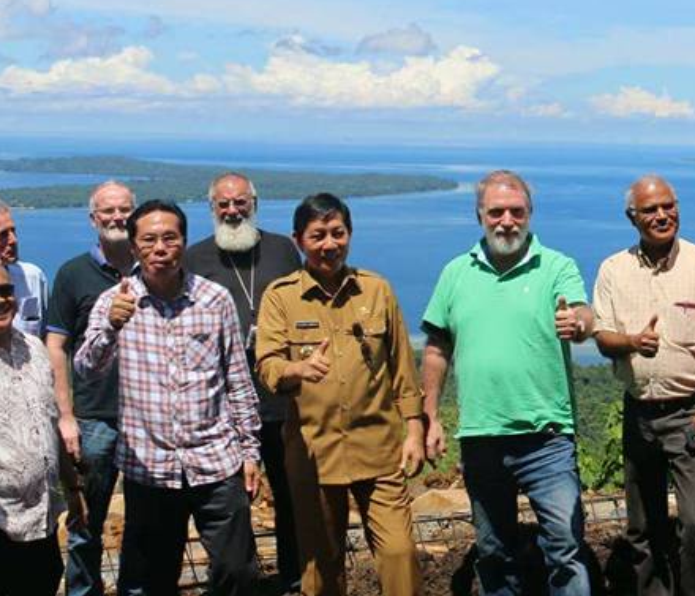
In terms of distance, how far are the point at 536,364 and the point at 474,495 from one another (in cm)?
64

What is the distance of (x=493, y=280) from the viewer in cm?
533

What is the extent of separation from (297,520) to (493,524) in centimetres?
81

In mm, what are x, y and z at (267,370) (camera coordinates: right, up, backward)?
(-317, -292, -5334)

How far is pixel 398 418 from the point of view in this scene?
543 centimetres

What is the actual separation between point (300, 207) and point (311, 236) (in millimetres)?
123

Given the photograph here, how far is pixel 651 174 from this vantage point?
5262mm

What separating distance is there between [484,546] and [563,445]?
55 cm

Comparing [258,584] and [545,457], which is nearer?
[545,457]

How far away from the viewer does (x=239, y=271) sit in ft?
20.2

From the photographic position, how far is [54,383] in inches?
211

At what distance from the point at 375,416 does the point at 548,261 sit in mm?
947

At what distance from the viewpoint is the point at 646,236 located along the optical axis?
17.3 ft

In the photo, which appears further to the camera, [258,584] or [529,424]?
[258,584]

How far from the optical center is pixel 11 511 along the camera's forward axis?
5192 mm

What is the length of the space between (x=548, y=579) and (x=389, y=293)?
143cm

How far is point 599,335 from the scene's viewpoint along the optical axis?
5.25 m

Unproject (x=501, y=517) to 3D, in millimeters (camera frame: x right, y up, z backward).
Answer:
(643, -916, -5464)

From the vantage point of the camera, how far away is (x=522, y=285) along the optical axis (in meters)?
5.29

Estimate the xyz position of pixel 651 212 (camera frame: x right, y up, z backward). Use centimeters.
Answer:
(122, 34, -520)
